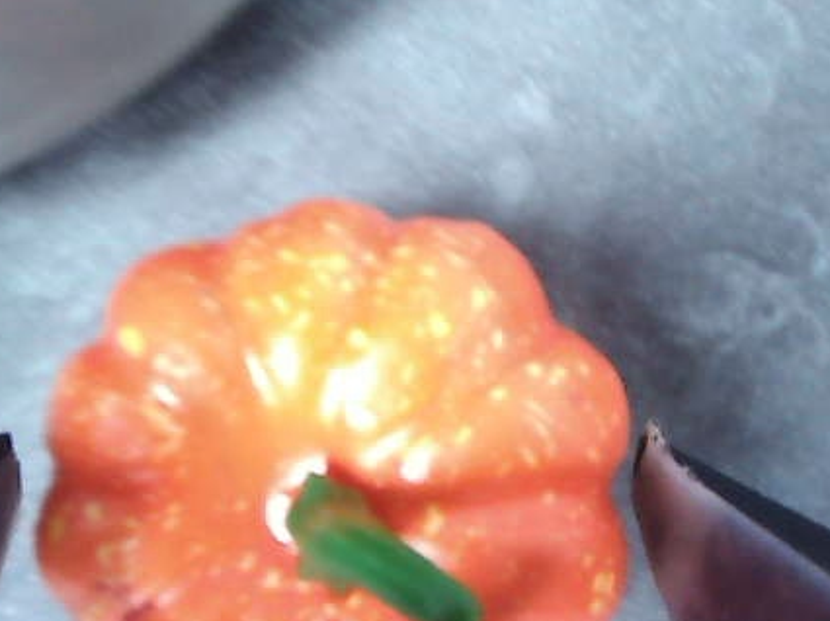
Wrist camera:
Query: In the wrist image, what vertical offset does the pumpkin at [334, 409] have from the end effector's pointing axis?
A: 2.1 cm down
B: 2.1 cm up
Result: B
Query: How much distance separates the camera from the pumpkin?
A: 5.6 cm
B: 10.5 cm
Result: B
